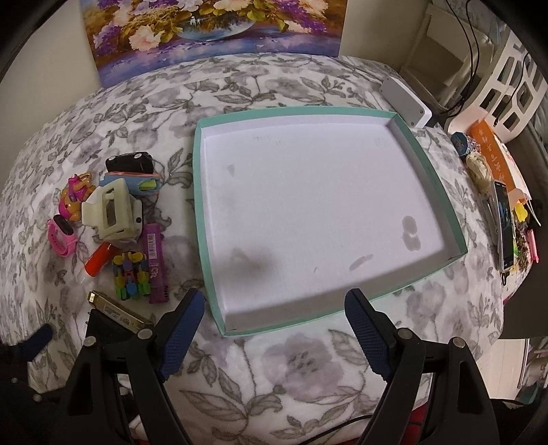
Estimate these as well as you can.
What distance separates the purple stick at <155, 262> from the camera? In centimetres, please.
Roughly 17.9 cm from the viewpoint.
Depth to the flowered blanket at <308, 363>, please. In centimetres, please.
Maybe 16.5 cm.
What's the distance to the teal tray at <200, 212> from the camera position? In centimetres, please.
Depth: 18.2 cm.
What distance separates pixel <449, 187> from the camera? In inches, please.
Maybe 9.7 in.
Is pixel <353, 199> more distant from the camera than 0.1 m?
yes
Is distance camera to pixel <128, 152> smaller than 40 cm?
yes
